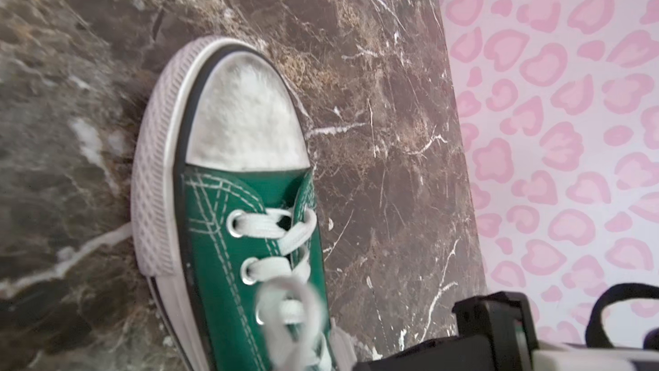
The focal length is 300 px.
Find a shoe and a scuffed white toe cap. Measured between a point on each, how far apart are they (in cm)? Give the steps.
Shoe: at (221, 198), depth ≈ 11.0 cm
Scuffed white toe cap: at (245, 132), depth ≈ 11.8 cm
Gap in the image plane ≈ 2.5 cm
Depth gap = 11.8 − 11.0 = 0.8 cm
Straight-line distance = √(gap in the image plane² + depth gap²) = √(2.5² + 0.8²) = 2.6 cm
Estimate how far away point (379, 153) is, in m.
0.31
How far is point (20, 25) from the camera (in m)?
0.10
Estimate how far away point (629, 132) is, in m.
0.53
